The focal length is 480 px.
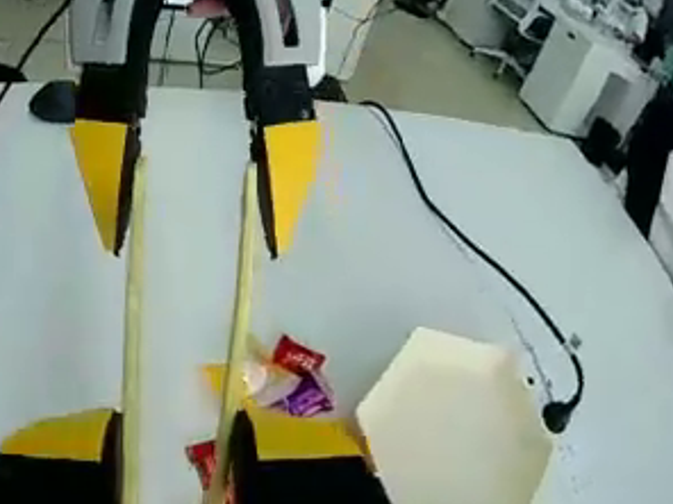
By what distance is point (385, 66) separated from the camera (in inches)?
110.24

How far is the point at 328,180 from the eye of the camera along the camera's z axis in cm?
58.4

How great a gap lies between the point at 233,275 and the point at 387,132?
0.388m

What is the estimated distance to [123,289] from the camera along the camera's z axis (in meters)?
0.378

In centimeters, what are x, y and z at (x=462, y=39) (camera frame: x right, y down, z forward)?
(120.9, -175.1, 380.9)

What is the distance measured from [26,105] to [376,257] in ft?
1.493

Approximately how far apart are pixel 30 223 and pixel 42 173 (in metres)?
0.072

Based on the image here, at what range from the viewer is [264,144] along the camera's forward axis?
0.170 metres

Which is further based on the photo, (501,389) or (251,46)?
(501,389)

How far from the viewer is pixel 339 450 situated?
91mm

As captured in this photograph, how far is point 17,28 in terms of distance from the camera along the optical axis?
5.975ft

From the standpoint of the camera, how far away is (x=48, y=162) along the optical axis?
0.431m

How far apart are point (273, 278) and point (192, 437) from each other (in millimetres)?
176

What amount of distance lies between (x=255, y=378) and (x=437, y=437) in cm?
17.8

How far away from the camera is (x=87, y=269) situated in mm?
374

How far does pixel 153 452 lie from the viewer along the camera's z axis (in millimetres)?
304

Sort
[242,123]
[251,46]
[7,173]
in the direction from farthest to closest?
[242,123] > [7,173] > [251,46]

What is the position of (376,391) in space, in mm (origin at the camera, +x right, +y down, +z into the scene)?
(37, 112, 379)

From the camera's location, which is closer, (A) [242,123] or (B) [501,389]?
(B) [501,389]

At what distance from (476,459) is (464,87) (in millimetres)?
3043

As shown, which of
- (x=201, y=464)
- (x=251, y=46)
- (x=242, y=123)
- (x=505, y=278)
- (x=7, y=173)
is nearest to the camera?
(x=251, y=46)

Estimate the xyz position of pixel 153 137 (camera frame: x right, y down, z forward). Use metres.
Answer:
(-0.211, -0.135, 0.518)
